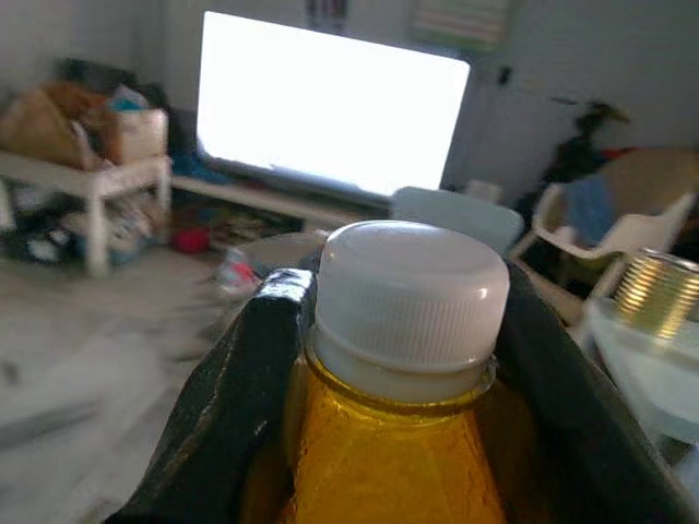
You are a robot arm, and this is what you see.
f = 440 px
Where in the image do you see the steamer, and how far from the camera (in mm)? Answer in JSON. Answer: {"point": null, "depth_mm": null}
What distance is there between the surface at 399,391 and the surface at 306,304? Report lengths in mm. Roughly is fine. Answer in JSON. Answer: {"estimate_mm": 24}
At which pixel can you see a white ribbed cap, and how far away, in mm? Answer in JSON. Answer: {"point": [410, 288], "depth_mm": 60}
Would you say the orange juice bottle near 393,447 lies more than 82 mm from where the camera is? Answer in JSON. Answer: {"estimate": false}
